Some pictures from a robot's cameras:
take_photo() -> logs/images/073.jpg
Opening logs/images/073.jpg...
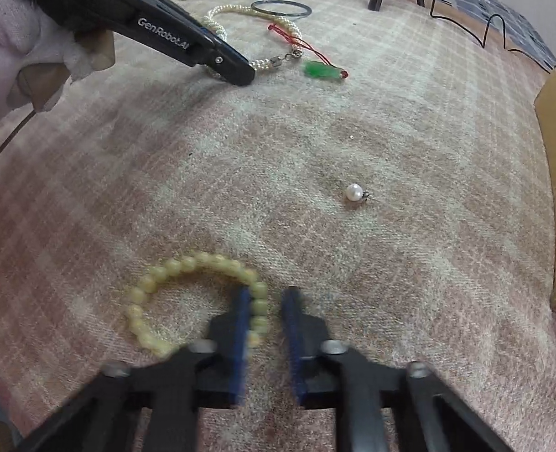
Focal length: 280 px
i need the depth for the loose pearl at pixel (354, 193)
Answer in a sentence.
The loose pearl at pixel (354, 193) appears at a camera distance of 13.9 cm.
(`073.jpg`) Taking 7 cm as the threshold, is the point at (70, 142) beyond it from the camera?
yes
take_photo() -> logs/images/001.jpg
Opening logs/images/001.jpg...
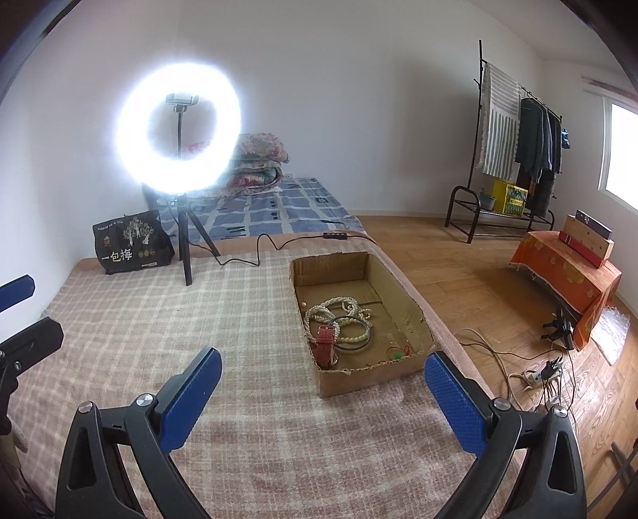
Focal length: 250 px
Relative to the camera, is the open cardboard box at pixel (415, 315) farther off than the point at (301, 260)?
no
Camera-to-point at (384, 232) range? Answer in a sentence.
Along the camera's viewing axis, the point at (384, 232) is 164.7 cm out.
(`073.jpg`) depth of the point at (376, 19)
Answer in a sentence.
The distance from the camera to the point at (376, 19) is 25.1 cm.
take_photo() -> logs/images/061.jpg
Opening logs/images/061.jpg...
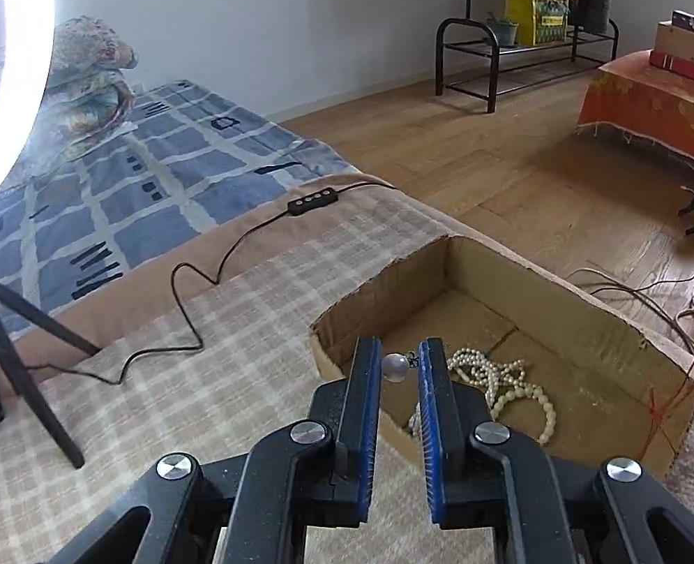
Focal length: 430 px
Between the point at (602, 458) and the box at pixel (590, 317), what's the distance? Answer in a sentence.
Taking depth into account, the point at (602, 458) and the box at pixel (590, 317) are 11.4 cm apart.
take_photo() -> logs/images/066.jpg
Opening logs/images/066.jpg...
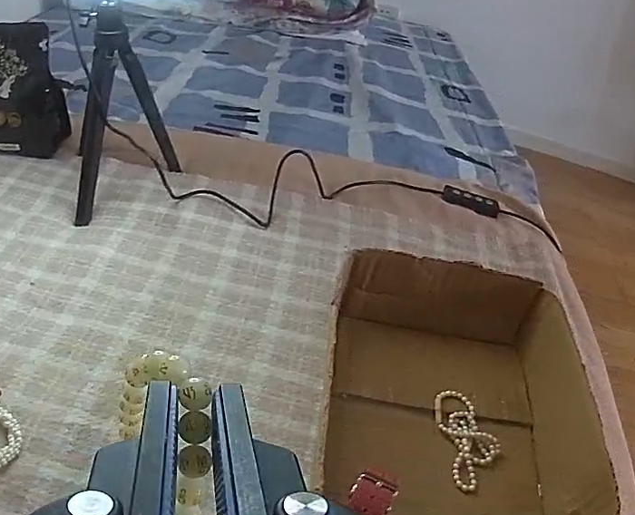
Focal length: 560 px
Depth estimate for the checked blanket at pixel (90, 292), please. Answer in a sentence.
The z-distance from the camera to the checked blanket at pixel (90, 292) is 39.9 cm.
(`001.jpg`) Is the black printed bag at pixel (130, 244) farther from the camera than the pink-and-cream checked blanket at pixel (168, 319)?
yes
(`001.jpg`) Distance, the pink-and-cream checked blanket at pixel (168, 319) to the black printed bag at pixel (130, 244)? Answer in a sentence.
The segment joining the pink-and-cream checked blanket at pixel (168, 319) and the black printed bag at pixel (130, 244) has a length of 29.1 cm.
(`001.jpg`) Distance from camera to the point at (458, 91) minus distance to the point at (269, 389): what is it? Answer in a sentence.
Relative to the camera, the point at (458, 91) is deeper than the point at (269, 389) by 110.2 cm.
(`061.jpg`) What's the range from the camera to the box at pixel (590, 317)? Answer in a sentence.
Measured from the camera, the box at pixel (590, 317) is 30.3 cm away.
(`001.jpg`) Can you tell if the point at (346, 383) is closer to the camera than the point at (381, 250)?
yes
